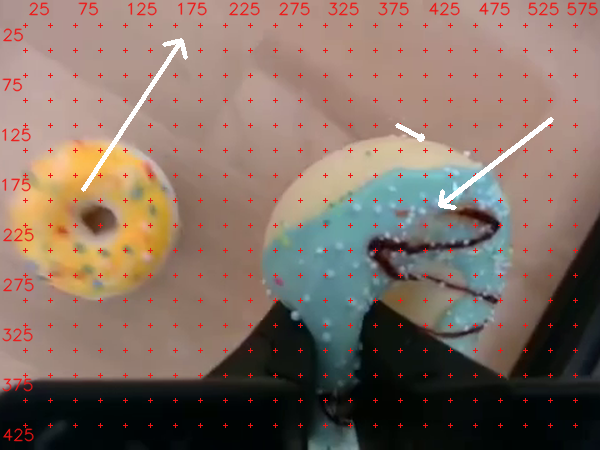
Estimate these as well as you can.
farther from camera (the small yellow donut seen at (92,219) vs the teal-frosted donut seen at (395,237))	The small yellow donut
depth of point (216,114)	14 centimeters
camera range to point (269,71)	14 centimeters
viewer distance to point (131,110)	13 centimeters
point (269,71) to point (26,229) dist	9 centimeters
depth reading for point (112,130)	13 centimeters
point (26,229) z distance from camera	11 centimeters
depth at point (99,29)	13 centimeters
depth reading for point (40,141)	13 centimeters
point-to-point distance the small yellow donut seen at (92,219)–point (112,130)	3 centimeters
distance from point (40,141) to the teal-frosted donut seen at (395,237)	12 centimeters
